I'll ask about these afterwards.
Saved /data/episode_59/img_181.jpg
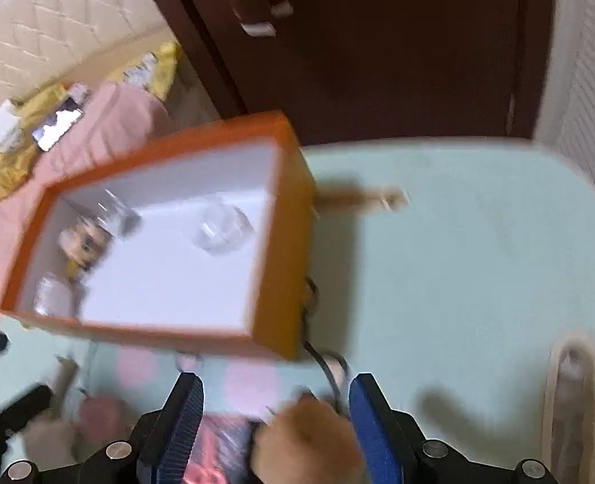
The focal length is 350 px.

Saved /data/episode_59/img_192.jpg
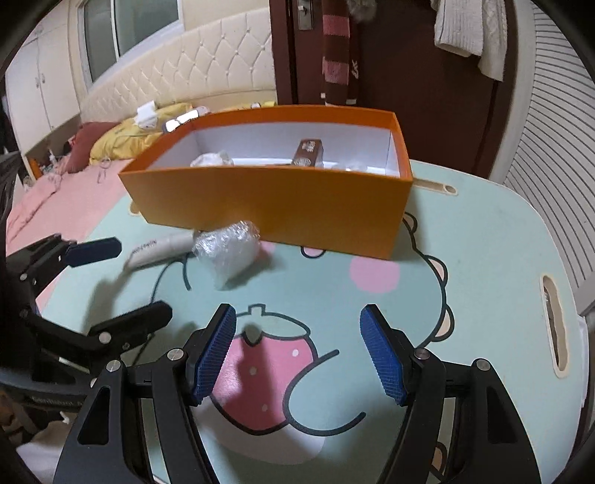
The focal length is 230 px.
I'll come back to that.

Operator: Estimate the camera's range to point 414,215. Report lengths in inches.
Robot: About 7.1 inches.
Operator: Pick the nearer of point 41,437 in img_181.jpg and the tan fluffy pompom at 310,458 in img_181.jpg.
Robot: The tan fluffy pompom at 310,458 in img_181.jpg.
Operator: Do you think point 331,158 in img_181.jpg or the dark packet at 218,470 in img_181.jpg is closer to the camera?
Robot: The dark packet at 218,470 in img_181.jpg.
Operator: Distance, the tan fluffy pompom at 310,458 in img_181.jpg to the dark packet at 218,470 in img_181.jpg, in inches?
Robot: About 1.9 inches.
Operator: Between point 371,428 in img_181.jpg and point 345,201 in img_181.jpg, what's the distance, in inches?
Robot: About 6.7 inches.
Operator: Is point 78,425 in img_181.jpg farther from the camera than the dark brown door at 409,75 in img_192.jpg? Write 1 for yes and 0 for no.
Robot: 0
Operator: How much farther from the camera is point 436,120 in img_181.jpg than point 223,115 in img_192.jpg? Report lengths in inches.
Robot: 22.2 inches.
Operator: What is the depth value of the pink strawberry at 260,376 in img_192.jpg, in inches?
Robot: About 4.4 inches.
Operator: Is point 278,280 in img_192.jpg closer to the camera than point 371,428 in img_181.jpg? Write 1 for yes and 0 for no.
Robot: 0
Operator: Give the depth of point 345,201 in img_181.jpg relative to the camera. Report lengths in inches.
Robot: About 9.3 inches.
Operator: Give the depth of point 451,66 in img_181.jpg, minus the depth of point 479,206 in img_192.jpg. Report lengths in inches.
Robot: 18.3 inches.
